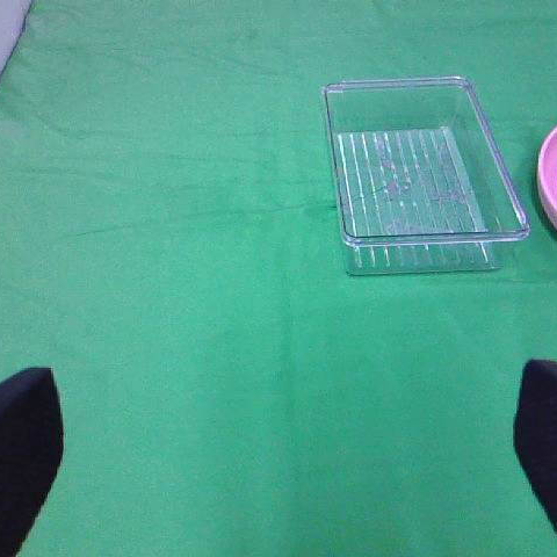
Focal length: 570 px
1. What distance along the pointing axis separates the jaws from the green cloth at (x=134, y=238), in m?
It's 0.346m.
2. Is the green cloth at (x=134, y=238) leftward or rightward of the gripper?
Looks like left.
